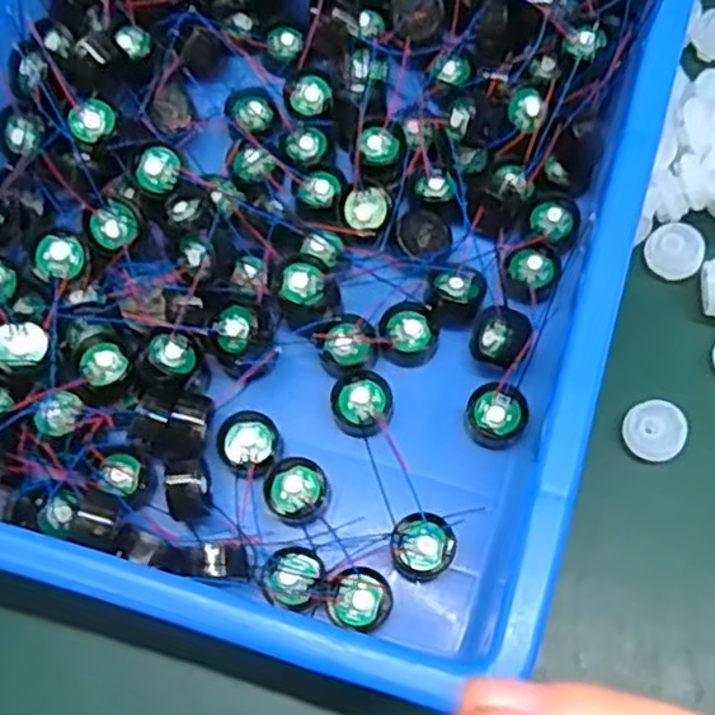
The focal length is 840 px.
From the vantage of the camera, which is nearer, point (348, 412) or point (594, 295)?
point (594, 295)

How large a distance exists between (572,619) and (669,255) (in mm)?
140

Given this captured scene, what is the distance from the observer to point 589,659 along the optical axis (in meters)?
0.26

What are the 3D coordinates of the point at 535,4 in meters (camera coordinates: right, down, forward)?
(0.067, -0.129, 0.324)

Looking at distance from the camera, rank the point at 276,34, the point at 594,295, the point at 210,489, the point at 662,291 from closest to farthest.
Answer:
the point at 594,295 < the point at 210,489 < the point at 662,291 < the point at 276,34

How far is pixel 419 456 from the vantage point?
29.0 centimetres

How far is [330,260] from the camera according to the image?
1.027 feet

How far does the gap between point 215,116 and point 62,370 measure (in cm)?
11.9

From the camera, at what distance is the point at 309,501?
27.6 cm

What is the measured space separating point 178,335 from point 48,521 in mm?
74

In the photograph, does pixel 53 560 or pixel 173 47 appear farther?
pixel 173 47

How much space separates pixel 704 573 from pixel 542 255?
0.411ft

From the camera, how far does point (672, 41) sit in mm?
285

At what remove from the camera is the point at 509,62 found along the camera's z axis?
12.99 inches

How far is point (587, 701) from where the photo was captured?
122 mm

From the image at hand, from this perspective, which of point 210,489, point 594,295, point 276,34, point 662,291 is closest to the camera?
point 594,295

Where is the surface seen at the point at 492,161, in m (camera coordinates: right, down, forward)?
(0.052, -0.073, 0.330)

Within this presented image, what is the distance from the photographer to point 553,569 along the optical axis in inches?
8.44

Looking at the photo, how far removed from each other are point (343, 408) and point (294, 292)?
0.04 metres

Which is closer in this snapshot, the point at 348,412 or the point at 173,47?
the point at 348,412

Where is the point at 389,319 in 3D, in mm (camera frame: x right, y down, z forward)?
(12, -12, 298)

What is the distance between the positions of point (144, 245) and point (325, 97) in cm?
9.5

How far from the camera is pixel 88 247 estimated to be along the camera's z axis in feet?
1.00
